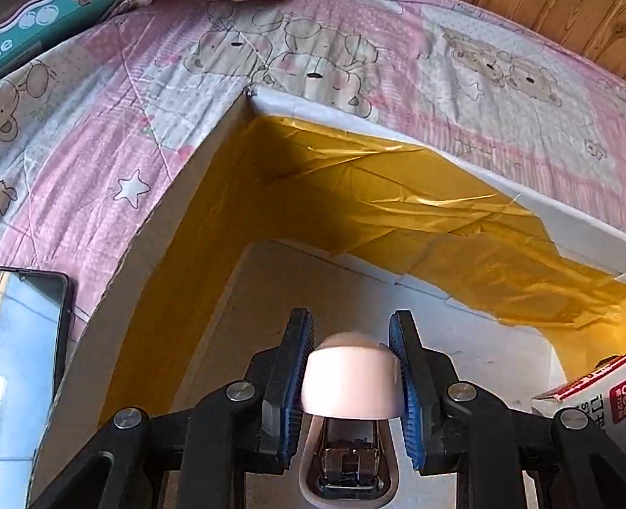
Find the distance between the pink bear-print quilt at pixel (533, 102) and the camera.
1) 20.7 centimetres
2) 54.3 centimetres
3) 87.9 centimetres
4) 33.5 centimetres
4
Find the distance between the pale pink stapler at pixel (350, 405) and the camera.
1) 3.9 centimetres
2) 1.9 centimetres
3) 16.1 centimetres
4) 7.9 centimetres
4
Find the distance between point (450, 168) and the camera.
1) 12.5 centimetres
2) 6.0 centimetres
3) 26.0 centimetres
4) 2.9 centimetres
1
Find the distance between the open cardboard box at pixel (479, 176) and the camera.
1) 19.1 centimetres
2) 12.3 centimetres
2
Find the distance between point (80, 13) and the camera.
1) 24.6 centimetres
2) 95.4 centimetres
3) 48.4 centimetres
1
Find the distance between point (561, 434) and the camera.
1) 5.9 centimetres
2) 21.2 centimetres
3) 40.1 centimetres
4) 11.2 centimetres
1
